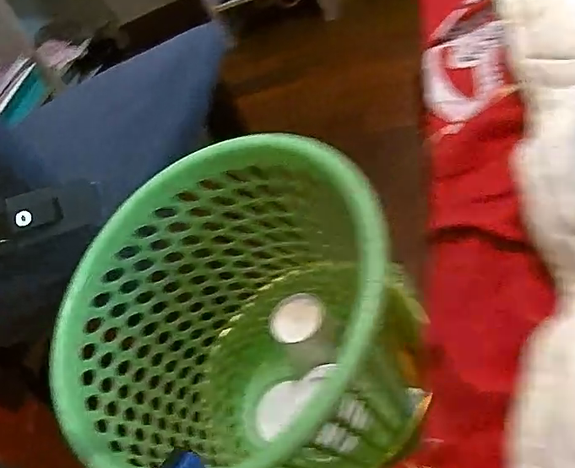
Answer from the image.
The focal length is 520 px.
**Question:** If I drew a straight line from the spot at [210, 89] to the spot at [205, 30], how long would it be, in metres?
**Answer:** 0.119 metres.

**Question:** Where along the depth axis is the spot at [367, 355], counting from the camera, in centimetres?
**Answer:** 26.3 centimetres.

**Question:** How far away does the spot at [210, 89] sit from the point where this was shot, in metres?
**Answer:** 0.624 metres.

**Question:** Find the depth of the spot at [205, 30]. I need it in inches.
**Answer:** 26.8 inches.

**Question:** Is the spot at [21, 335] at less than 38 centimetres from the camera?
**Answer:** No.

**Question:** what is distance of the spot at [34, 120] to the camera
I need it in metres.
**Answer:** 0.758 metres.

